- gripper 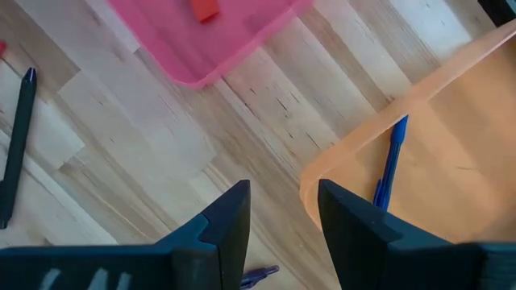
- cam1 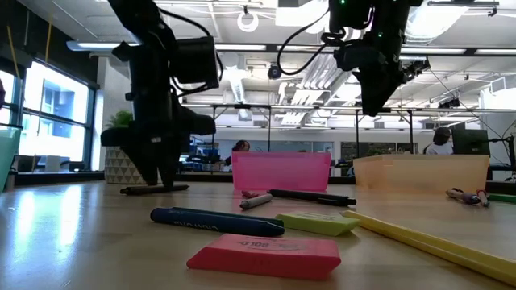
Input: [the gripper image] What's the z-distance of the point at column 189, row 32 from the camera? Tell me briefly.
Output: 237 millimetres from the camera.
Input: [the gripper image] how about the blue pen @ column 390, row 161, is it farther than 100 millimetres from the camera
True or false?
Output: True.
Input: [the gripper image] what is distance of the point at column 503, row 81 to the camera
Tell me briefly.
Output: Roughly 258 millimetres.
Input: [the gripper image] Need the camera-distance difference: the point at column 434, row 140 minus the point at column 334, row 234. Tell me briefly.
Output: 169 millimetres more distance.
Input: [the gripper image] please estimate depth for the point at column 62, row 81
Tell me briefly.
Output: Roughly 233 millimetres from the viewpoint.
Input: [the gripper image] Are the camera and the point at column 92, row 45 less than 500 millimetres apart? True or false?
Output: True.
